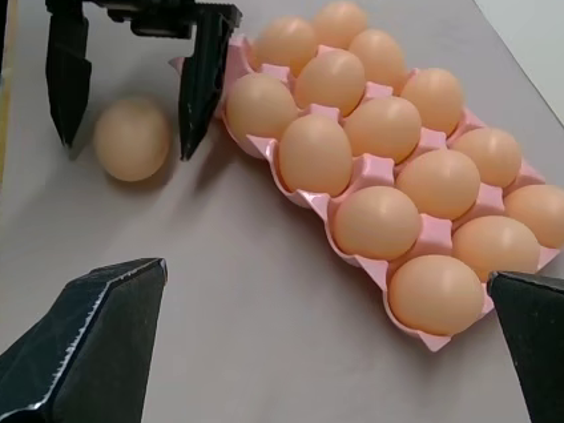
- true distance pixel (148,193) to pixel (36,119) (m): 0.086
- pixel (472,12) depth value (m): 0.475
- camera range to pixel (36,119) (m): 0.312
- pixel (148,193) depth value (m): 0.290
